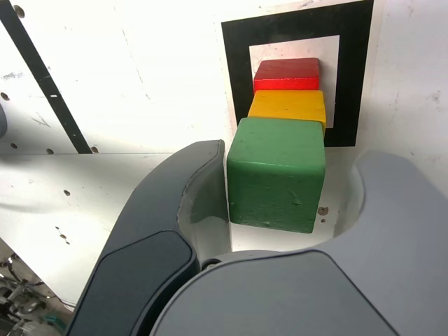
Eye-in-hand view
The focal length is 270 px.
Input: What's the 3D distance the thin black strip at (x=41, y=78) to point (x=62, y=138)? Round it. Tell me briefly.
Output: Roughly 7 cm.
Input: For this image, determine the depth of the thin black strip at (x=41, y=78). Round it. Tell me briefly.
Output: Maybe 26 cm.
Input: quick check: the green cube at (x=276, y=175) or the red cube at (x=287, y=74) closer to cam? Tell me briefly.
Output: Should be the green cube.
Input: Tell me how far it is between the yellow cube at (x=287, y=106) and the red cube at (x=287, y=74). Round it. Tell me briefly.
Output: Straight line: 4 cm.
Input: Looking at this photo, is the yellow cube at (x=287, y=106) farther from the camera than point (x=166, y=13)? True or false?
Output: False
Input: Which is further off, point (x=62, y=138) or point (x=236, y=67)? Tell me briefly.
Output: Probably point (x=62, y=138).
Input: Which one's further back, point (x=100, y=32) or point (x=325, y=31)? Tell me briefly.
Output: Point (x=100, y=32) is the farther one.
